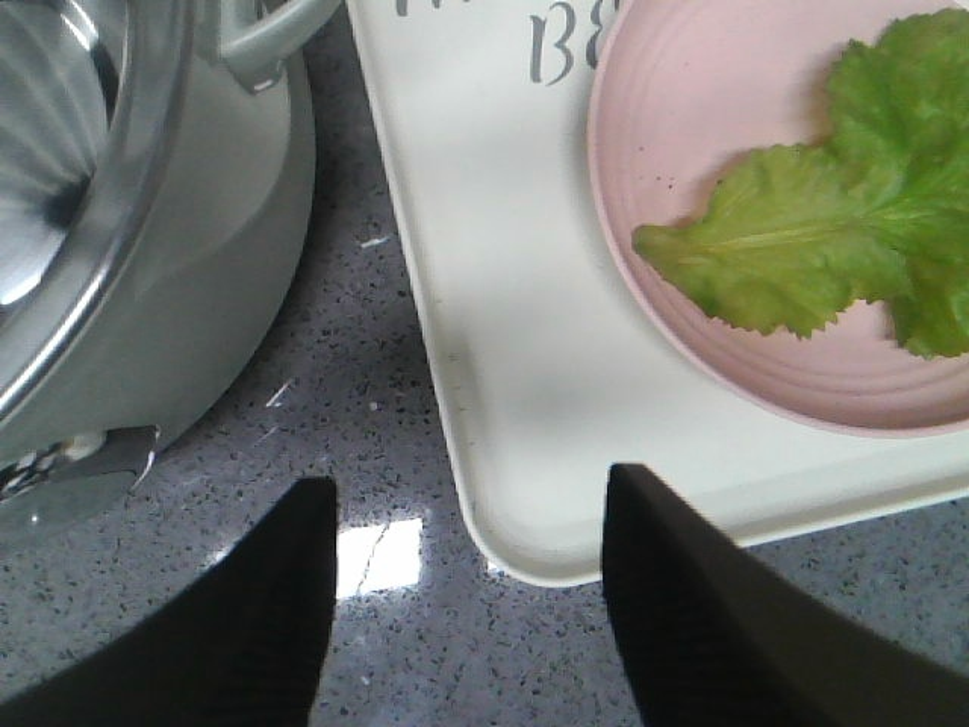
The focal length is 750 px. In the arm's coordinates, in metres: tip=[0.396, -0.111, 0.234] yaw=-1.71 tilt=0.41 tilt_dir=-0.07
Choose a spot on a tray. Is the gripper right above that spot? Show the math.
Tray: pixel (560, 385)
Where the gripper would land: (464, 432)
Offset right in the image ≈ 0.034 m
Offset up in the image ≈ 0.016 m
Image right, in the arm's axes = (cos(yaw), sin(yaw)) = (cos(-1.71), sin(-1.71)) = (-0.139, -0.990)
Image up, in the arm's axes = (-sin(yaw), cos(yaw)) = (0.990, -0.139)
Move = offset right * image right + offset up * image up = 0.034 * (-0.139, -0.990) + 0.016 * (0.990, -0.139) = (0.011, -0.036) m
New position = tip + move = (0.396, -0.111) + (0.011, -0.036) = (0.407, -0.147) m
Length of the move = sqrt(0.011^2 + (-0.036)^2) = 0.038 m
Lined up (within 0.02 m)? 0.038 >= 0.02, so no
